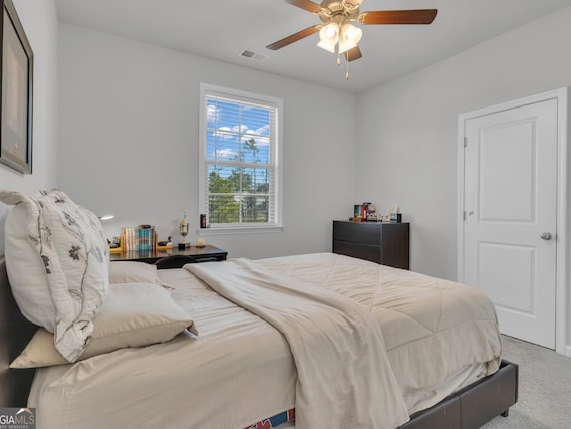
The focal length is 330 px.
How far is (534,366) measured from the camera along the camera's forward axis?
8.03ft

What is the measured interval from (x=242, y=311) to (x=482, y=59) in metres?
3.43

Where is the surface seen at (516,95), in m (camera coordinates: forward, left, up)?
(2.99, -2.12, 1.09)

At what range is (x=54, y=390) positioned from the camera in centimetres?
86

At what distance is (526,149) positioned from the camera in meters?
2.92

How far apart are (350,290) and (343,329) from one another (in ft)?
1.67

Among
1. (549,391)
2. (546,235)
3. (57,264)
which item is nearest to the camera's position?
(57,264)

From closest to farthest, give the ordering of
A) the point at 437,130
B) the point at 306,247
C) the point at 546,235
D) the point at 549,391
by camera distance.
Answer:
the point at 549,391, the point at 546,235, the point at 437,130, the point at 306,247

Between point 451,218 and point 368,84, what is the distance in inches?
82.1

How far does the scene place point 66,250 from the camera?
1013 mm

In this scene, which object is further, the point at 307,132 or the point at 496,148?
the point at 307,132

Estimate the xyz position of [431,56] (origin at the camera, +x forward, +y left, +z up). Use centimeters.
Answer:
(354, -157, 170)

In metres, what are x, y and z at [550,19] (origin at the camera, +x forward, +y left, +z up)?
(2.75, -2.24, 1.65)

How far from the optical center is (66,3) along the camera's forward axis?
8.96 feet

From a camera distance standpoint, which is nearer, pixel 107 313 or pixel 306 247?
pixel 107 313

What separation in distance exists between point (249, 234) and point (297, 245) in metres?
0.70

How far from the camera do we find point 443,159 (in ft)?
12.0

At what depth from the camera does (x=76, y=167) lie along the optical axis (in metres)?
3.10

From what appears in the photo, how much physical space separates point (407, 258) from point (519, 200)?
1.40m

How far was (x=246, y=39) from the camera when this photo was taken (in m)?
3.25

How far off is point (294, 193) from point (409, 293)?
9.01 ft

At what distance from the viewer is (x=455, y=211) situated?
11.6ft

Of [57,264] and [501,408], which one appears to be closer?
[57,264]
